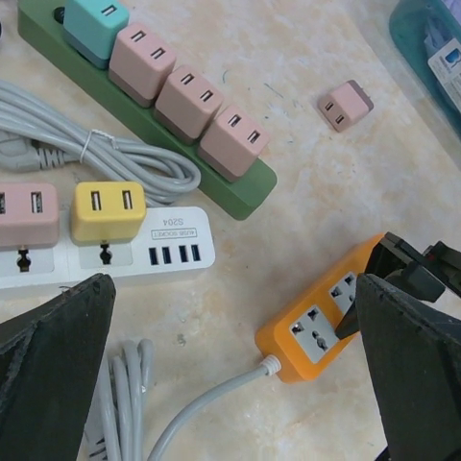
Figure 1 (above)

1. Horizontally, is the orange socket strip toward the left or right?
right
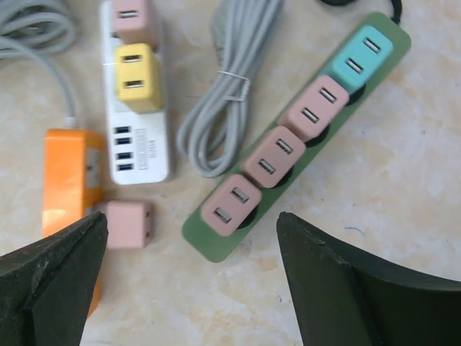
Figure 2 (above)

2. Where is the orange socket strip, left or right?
left
